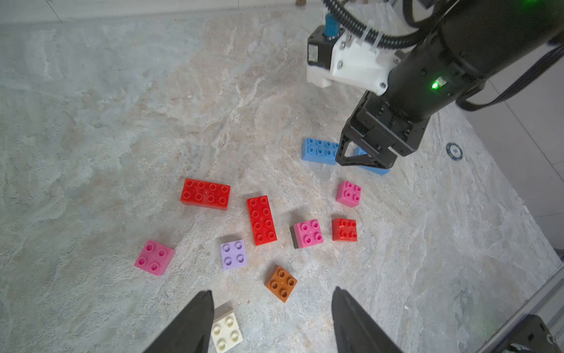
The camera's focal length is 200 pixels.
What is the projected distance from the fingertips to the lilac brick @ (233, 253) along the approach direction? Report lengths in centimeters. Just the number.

12.7

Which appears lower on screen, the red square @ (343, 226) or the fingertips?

The fingertips

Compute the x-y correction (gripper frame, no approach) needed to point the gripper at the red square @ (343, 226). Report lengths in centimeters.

10.6 to the right, then 10.0 down

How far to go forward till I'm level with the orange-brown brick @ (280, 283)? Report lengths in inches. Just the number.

4.4

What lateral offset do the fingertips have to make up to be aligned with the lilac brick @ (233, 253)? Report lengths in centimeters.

5.2 to the left

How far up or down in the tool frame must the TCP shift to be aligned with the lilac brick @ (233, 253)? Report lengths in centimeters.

10.0 down

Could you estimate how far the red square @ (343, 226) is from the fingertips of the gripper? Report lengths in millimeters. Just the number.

230

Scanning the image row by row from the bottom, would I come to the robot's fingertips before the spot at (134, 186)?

Yes

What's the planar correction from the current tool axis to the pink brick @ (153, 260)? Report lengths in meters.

0.143 to the left, then 0.093 down

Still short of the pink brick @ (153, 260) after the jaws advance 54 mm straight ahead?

Yes

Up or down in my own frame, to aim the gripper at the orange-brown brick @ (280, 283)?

down

